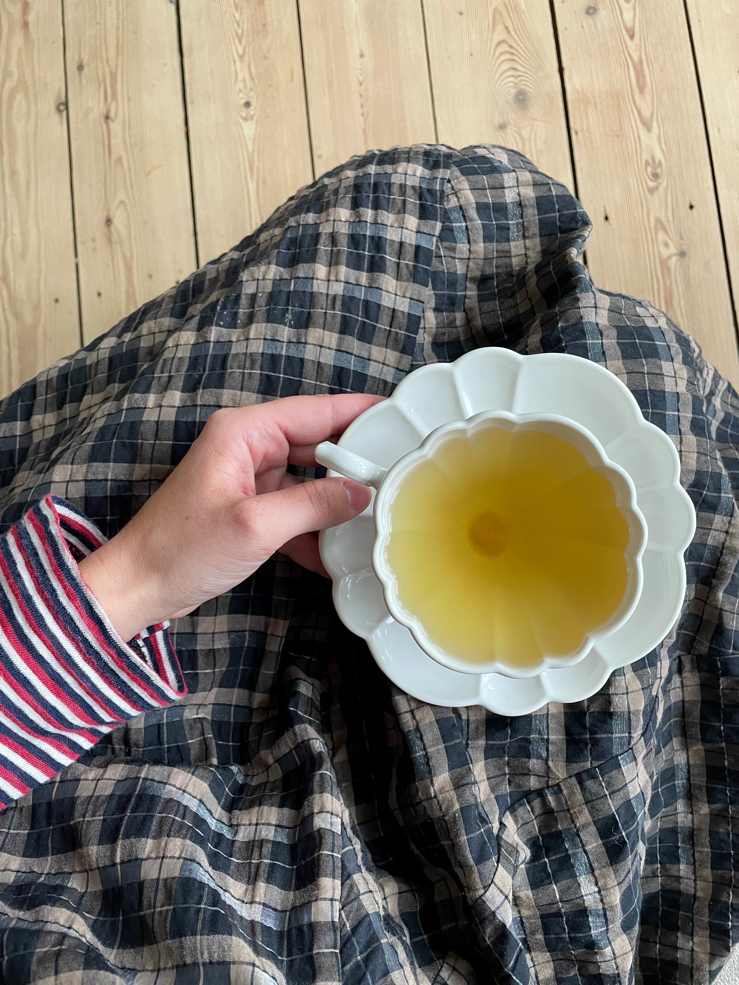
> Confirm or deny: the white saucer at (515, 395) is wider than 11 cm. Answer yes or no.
Yes
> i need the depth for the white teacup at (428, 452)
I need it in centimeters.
36.1 cm
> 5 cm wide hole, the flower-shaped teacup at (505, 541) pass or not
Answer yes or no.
No
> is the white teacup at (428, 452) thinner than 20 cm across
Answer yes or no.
Yes
